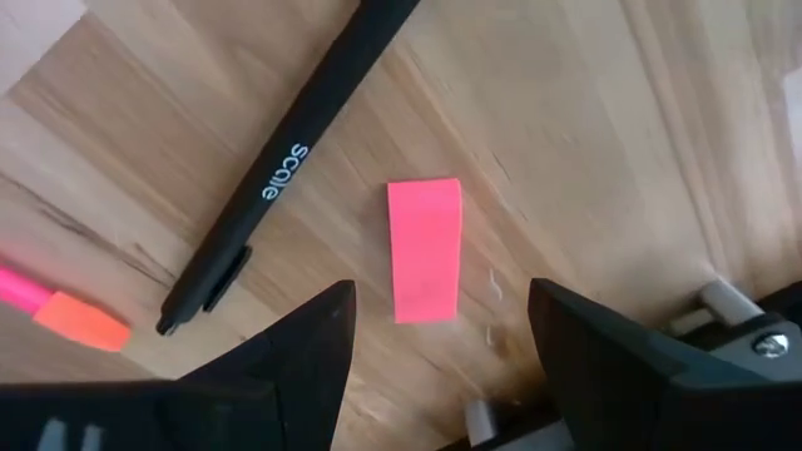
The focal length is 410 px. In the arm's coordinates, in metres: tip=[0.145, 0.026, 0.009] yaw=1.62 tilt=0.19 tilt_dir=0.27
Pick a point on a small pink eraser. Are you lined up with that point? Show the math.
Small pink eraser: at (424, 201)
Going straight down, the gripper lands at: (439, 250)
Gap right in the picture ≈ -0.005 m
Gap up in the picture ≈ 0.017 m
Picture right, in the arm's axes = (cos(yaw), sin(yaw)) = (cos(1.62), sin(1.62)) = (-0.049, 0.999)
Picture up, in the arm's axes = (-sin(yaw), cos(yaw)) = (-0.999, -0.049)
Move = gap right × picture right + gap up × picture up = -0.005 × (-0.049, 0.999) + 0.017 × (-0.999, -0.049) = (-0.017, -0.006) m
New position = tip + move = (0.145, 0.026) + (-0.017, -0.006) = (0.128, 0.020) m
Length of the move = √((-0.017)² + (-0.006)²) = 0.018 m
Lined up (within 0.02 m)? 0.018 < 0.02, so yes
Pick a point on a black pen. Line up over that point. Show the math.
Black pen: at (282, 155)
Going straight down, the gripper lands at: (439, 250)
Gap right in the picture ≈ -0.041 m
Gap up in the picture ≈ 0.035 m
Picture right, in the arm's axes = (cos(yaw), sin(yaw)) = (cos(1.62), sin(1.62)) = (-0.049, 0.999)
Picture up, in the arm's axes = (-sin(yaw), cos(yaw)) = (-0.999, -0.049)
Move = gap right × picture right + gap up × picture up = -0.041 × (-0.049, 0.999) + 0.035 × (-0.999, -0.049) = (-0.033, -0.043) m
New position = tip + move = (0.145, 0.026) + (-0.033, -0.043) = (0.112, -0.017) m
Length of the move = √((-0.033)² + (-0.043)²) = 0.054 m
Lined up before the move (within 0.02 m)? 0.054 ≥ 0.02, so no
